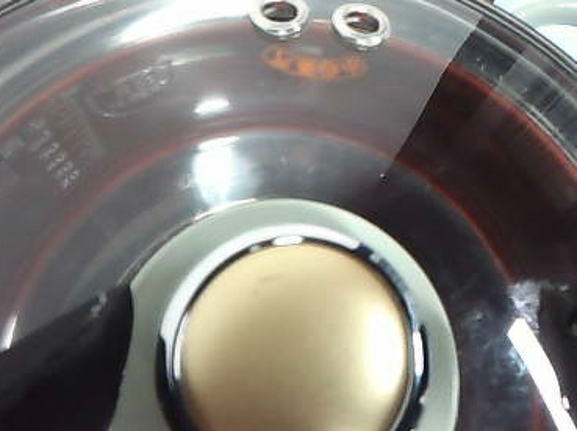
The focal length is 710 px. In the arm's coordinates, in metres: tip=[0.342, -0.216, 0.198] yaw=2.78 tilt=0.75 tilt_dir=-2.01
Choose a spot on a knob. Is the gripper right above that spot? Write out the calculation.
Knob: pixel (296, 363)
Spot straight below the gripper: (338, 305)
Error right in the image ≈ -0.008 m
Error up in the image ≈ -0.013 m
Image right, in the arm's axes = (cos(yaw), sin(yaw)) = (cos(2.78), sin(2.78)) = (-0.935, 0.354)
Image up, in the arm's axes = (-sin(yaw), cos(yaw)) = (-0.354, -0.935)
Move = error right * image right + error up * image up = -0.008 * (-0.935, 0.354) + (-0.013) * (-0.354, -0.935) = (0.012, 0.009) m
Target = tip + move = (0.342, -0.216) + (0.012, 0.009) = (0.354, -0.207) m
Distance to move = sqrt(0.012^2 + 0.009^2) = 0.015 m
Lined up (within 0.02 m)? 0.015 < 0.02, so yes
